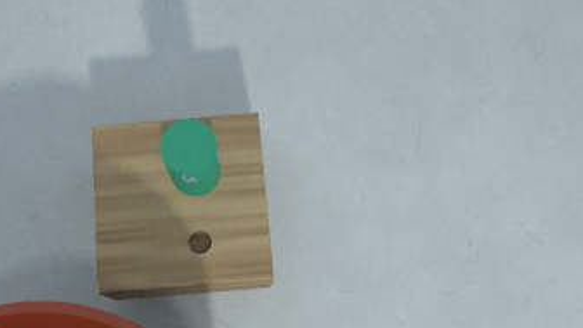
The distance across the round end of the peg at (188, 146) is 1.8cm.
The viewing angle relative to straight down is 16°.
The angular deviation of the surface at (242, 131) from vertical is 90°.
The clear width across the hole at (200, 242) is 0.8cm.
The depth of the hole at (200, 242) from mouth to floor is 1.0cm.
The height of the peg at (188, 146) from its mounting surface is 3.3cm.
